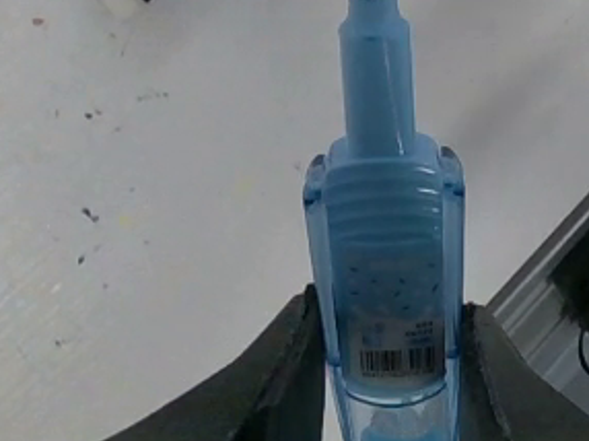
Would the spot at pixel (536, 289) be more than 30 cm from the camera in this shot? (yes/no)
yes
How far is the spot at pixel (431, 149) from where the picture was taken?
13.3 cm
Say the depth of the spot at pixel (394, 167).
12.8 cm
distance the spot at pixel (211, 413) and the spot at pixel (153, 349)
21.9 cm
